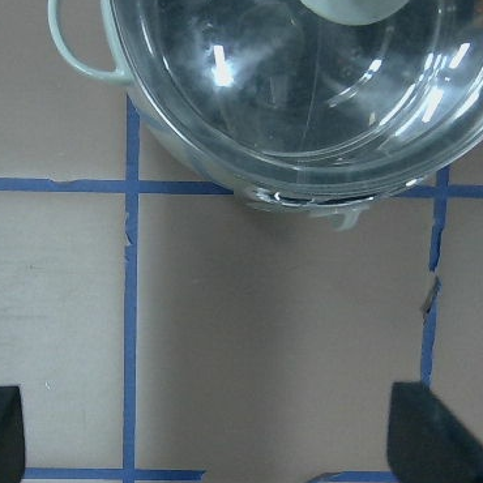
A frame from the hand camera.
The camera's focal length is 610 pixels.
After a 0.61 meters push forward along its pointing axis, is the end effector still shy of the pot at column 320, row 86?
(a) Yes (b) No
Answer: (b) No
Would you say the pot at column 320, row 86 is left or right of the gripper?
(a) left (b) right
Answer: (b) right
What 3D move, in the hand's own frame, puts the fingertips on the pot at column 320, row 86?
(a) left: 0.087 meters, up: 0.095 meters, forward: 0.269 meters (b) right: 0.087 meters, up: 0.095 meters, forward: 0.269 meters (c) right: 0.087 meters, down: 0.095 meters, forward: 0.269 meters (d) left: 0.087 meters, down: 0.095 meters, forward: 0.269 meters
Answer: (b) right: 0.087 meters, up: 0.095 meters, forward: 0.269 meters
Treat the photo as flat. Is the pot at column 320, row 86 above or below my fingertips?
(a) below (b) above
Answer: (b) above
